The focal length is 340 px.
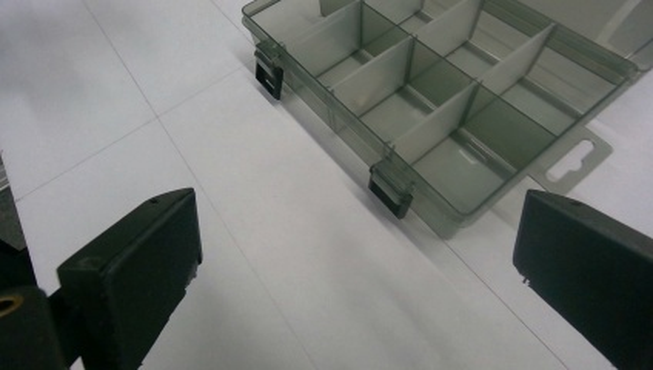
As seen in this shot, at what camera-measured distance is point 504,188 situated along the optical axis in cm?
14.9

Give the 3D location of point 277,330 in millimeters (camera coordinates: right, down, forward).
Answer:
(-25, 75, 171)

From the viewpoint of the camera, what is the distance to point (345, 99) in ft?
0.645

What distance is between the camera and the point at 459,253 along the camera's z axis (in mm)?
178

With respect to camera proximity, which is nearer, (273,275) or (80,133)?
(273,275)

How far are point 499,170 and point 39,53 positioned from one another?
1.233 feet

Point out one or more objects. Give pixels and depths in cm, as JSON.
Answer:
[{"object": "box", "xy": [455, 100], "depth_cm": 17.3}]

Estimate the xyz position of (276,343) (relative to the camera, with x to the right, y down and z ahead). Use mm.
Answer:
(-25, 80, 168)

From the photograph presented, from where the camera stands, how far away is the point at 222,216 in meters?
0.203

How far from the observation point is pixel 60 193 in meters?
0.222

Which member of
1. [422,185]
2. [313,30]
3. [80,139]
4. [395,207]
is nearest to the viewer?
[422,185]

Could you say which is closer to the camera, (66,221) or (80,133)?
(66,221)

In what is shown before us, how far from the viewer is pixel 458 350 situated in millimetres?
158

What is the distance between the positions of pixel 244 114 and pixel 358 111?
0.081 meters

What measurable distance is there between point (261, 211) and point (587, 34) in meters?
0.264

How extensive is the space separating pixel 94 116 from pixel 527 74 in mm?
310

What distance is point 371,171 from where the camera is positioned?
176mm

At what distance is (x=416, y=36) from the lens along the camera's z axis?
195 mm
